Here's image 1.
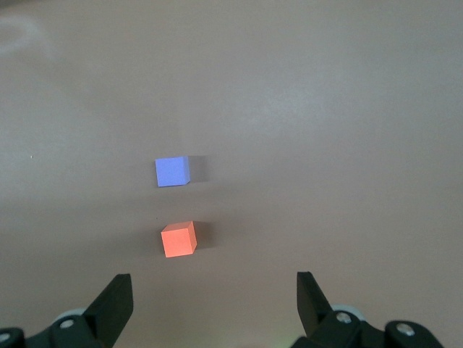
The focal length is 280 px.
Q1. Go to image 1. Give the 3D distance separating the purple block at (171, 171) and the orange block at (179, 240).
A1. 0.153m

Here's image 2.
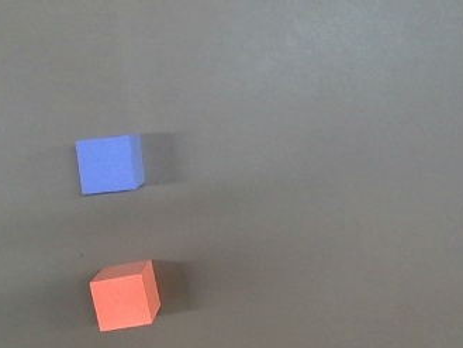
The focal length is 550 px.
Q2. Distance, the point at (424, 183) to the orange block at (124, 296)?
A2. 0.378m

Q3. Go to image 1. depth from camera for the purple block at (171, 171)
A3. 0.603m

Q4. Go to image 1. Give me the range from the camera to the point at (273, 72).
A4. 0.630m

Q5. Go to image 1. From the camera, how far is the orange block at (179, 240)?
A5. 0.623m

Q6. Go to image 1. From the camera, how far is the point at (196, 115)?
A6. 0.649m

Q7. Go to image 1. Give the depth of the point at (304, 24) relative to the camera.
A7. 0.614m

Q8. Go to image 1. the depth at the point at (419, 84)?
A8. 0.620m

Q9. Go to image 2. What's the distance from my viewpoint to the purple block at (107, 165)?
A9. 0.604m

